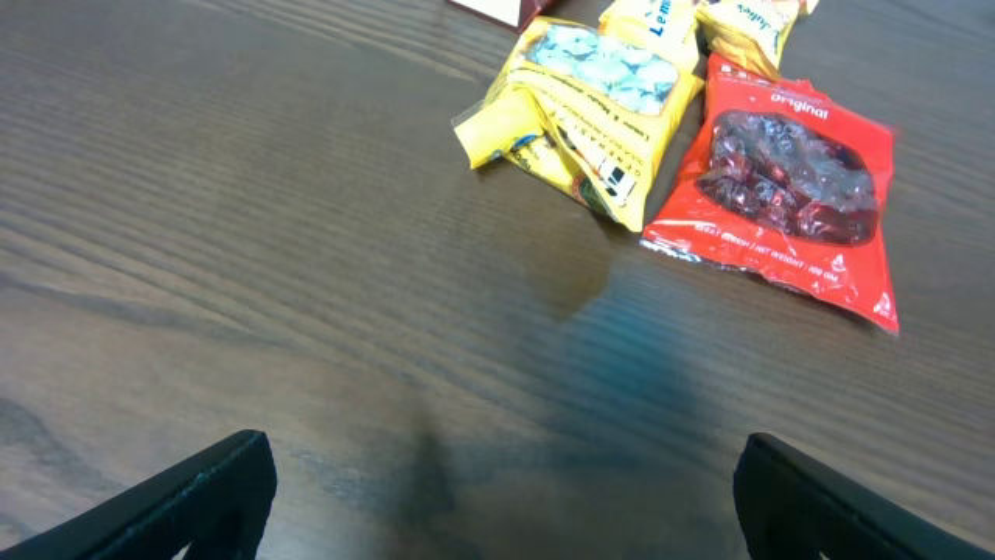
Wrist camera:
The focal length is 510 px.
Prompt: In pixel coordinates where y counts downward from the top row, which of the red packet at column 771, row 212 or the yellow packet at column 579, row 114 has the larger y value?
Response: the red packet

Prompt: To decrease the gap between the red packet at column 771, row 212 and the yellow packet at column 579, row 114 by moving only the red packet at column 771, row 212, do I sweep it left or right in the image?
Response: left

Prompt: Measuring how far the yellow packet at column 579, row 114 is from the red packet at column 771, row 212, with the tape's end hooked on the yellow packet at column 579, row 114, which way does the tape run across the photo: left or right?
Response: right

